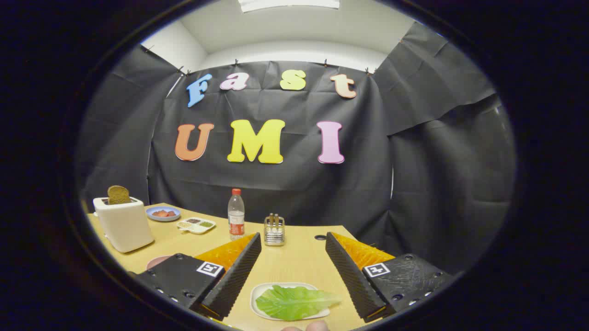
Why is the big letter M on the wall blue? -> It isn't blue; it's yellow.
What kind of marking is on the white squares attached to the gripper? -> Black-and-white square marker patterns
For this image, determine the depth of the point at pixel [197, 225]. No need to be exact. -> 50 centimetres
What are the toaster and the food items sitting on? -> A light wood-coloured table
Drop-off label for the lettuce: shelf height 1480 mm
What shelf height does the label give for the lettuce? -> 1480 mm
